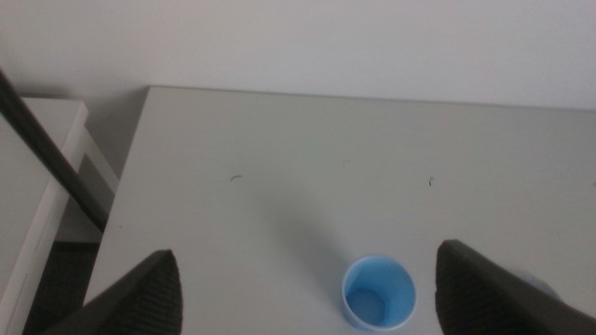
| distant one of the point at (514, 34), the point at (27, 80) | the point at (27, 80) |
| dist the point at (390, 315) to the point at (299, 67) | 0.34 m |
| farther from lens, the point at (390, 315) or the point at (114, 227) | the point at (114, 227) |
| measured depth of the point at (299, 67) | 0.59 m |
